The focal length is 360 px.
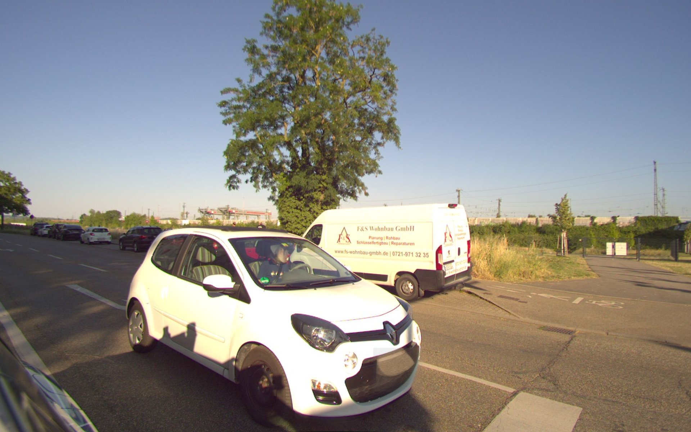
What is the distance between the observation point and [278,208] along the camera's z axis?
84.7 feet

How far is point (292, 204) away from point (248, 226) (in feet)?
56.2

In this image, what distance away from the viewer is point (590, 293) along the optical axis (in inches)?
411

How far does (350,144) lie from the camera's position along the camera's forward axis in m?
20.3

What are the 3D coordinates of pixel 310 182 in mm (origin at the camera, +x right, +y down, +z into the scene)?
(-1593, -1704, 19569)

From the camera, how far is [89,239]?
29752 mm

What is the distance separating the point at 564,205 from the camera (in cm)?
3286

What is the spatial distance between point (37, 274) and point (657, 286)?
19.7 metres

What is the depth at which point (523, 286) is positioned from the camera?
11.3m

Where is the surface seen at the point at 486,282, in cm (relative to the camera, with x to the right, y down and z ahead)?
(479, 216, 1179)

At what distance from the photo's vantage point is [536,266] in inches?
531

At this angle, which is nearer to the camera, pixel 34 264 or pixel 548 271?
pixel 34 264

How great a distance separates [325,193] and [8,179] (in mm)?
76946

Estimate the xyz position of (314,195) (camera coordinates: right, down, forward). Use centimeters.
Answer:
(-155, -113, 2128)

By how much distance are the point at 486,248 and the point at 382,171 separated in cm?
972

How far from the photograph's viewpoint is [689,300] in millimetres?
9355

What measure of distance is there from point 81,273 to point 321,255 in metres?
10.8

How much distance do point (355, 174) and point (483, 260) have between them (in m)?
10.2

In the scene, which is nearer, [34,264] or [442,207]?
[442,207]

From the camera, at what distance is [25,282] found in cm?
904

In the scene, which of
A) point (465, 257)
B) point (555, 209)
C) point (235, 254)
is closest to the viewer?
point (235, 254)

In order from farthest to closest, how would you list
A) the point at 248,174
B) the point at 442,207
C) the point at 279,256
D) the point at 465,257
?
the point at 248,174 → the point at 465,257 → the point at 442,207 → the point at 279,256

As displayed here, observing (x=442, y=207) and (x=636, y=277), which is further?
(x=636, y=277)
